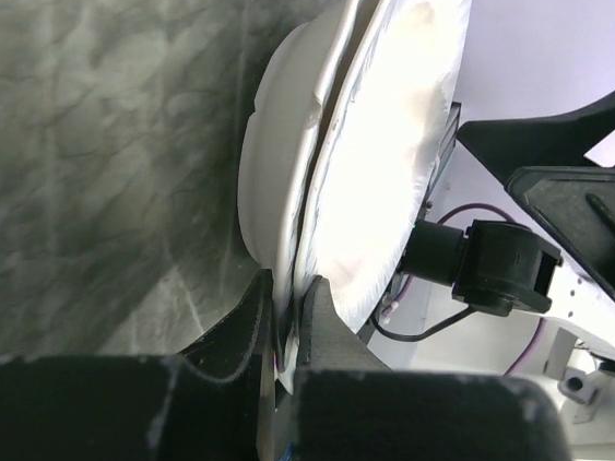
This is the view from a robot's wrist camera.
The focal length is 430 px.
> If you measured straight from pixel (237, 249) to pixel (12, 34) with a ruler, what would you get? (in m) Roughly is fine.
0.12 m
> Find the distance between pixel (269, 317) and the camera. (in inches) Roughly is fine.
4 in
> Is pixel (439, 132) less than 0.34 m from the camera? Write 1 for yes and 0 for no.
1
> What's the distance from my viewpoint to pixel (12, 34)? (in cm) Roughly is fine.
9 cm
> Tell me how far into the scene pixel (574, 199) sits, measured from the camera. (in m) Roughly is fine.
0.19 m
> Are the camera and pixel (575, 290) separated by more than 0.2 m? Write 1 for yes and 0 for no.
1
